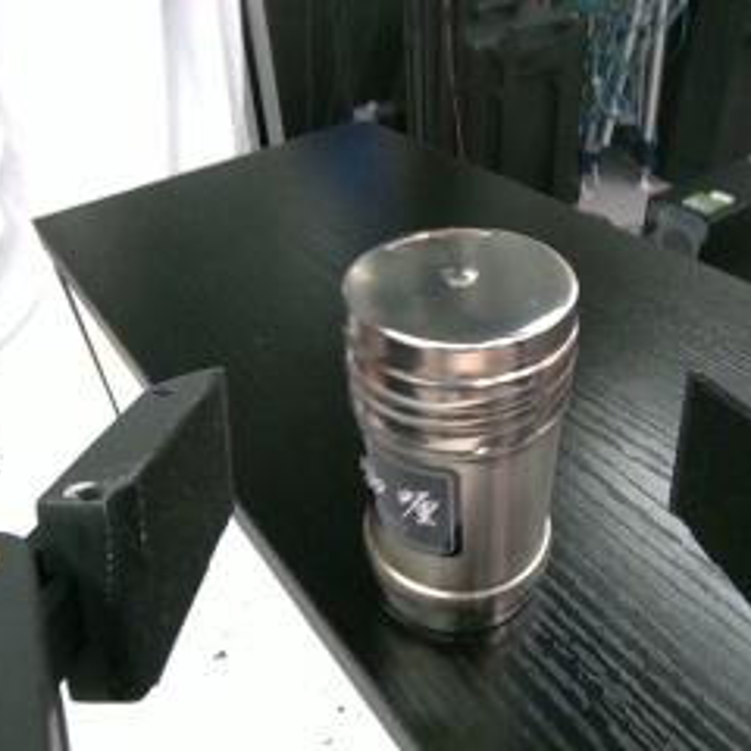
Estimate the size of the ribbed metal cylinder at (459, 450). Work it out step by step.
True size ≈ 8.7 cm
Opposite edges: (459, 229), (459, 636)
Size in the image = 636 - 229 = 407 px
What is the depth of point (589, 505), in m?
0.179
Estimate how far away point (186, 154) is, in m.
1.832
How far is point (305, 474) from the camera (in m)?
0.194
